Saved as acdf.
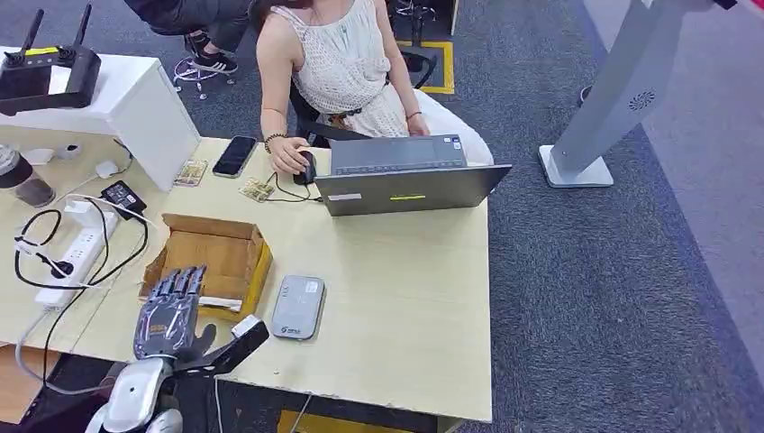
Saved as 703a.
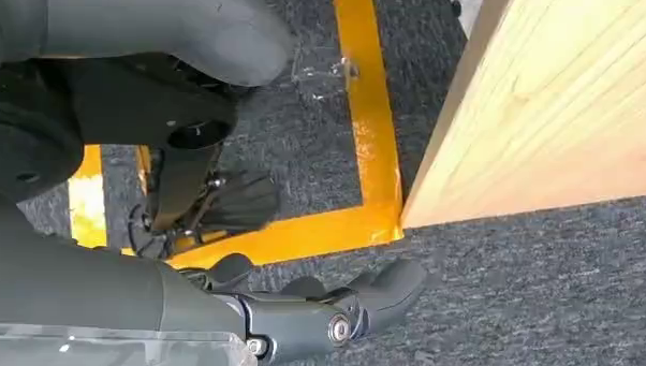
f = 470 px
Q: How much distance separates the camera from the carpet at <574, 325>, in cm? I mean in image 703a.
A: 63.9
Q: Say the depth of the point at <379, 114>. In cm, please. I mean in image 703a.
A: 72.7
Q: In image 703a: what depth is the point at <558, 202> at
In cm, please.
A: 62.2
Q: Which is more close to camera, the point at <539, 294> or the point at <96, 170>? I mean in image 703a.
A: point at <539, 294>
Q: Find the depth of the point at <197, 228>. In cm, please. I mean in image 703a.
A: 67.3
